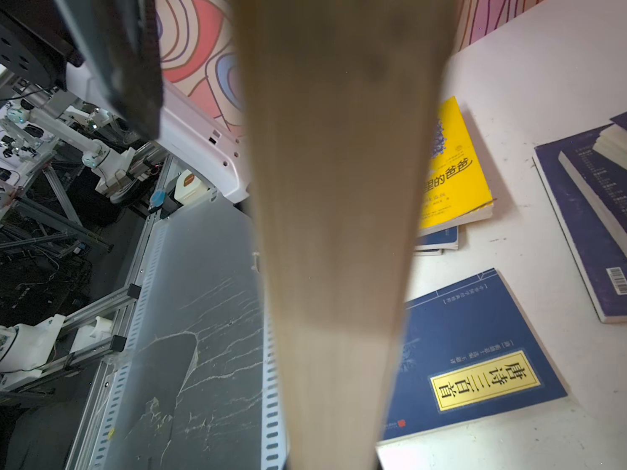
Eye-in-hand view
Centring the yellow book at 457,204 horizontally in the photo means moving it to the left.
Considering only the image's vertical axis, the way the yellow label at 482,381 lies from the navy book at 622,299 is down.
The vertical direction in the picture that takes the yellow book at 457,204 to the navy book at 622,299 is down.
Since the navy book at 622,299 won't move, the yellow label must go to the right in the image to meet it.
